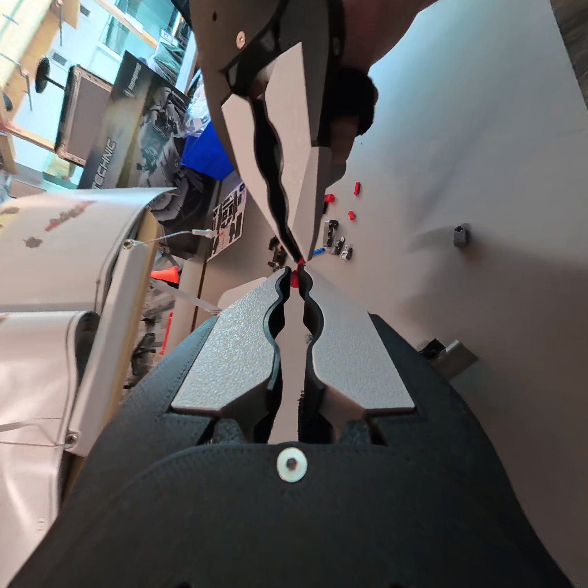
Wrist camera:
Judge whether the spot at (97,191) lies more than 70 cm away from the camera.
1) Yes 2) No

2) No

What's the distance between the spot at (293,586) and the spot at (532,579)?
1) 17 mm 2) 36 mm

2) 36 mm

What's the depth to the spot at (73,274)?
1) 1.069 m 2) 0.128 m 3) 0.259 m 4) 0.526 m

3) 0.259 m

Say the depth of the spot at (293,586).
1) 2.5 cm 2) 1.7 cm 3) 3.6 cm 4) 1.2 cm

3) 3.6 cm

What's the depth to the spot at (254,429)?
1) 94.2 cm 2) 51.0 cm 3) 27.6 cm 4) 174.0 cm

3) 27.6 cm

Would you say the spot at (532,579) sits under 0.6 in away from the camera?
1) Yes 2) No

2) No

